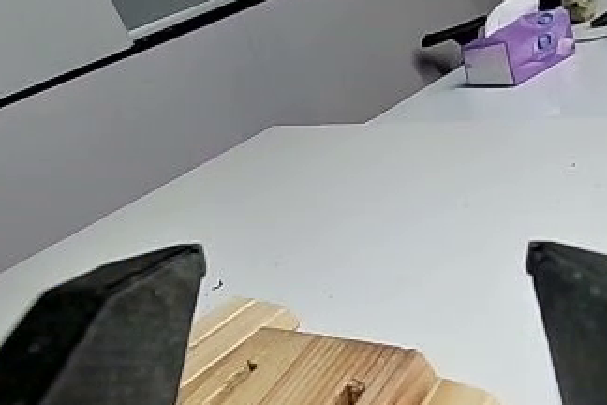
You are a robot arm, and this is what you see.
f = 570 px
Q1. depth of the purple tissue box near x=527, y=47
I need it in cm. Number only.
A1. 71.7

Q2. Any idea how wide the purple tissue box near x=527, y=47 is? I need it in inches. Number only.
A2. 2.7

